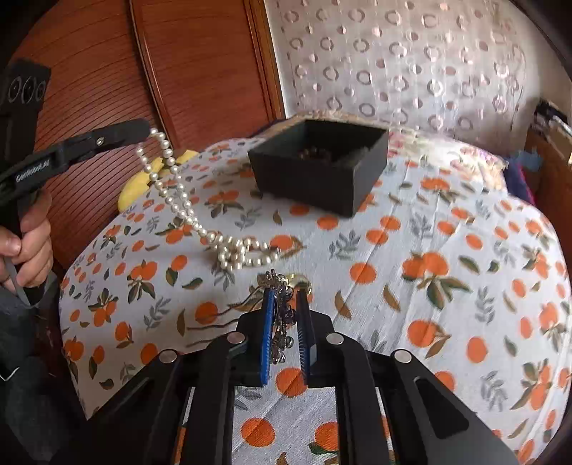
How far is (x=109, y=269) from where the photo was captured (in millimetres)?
225

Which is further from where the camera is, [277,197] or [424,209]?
[277,197]

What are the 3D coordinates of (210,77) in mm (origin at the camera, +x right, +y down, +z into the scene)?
(-363, -795, 808)

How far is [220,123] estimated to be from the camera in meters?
0.978

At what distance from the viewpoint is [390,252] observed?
17.5 centimetres

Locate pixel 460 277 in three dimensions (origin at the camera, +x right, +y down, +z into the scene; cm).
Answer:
(14.9, 3.0, 14.1)

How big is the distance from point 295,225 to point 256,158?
8.8cm

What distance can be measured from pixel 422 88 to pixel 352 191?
6.455 ft

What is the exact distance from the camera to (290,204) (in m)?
0.244

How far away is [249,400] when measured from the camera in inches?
4.47

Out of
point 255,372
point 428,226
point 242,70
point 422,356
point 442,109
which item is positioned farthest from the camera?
point 442,109

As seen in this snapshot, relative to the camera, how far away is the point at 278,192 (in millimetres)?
252

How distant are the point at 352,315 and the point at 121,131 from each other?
0.677 ft

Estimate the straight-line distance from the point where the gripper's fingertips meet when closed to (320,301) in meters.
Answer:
0.038

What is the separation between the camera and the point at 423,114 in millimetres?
1408

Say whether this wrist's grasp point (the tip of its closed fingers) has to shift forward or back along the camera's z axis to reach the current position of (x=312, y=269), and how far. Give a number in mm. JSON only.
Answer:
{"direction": "forward", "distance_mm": 49}

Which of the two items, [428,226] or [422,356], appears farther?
[428,226]

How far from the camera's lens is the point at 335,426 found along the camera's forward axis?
9.4 cm

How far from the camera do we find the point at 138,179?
498mm

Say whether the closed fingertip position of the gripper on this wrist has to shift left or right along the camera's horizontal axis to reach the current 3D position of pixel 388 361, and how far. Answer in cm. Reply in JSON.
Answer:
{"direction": "right", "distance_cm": 3.7}

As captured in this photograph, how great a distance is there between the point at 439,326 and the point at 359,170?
14.4cm

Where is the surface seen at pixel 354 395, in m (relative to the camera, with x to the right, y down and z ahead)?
(0.020, 0.044, 0.049)

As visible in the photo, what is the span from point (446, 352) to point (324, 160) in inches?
10.29

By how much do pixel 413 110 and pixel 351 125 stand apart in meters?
1.861

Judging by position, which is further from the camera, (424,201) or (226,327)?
(424,201)

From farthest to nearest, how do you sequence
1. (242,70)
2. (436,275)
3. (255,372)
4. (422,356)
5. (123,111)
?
(242,70), (123,111), (436,275), (422,356), (255,372)

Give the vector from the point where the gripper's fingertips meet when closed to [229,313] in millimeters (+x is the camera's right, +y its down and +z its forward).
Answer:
(-44, 20, 33)
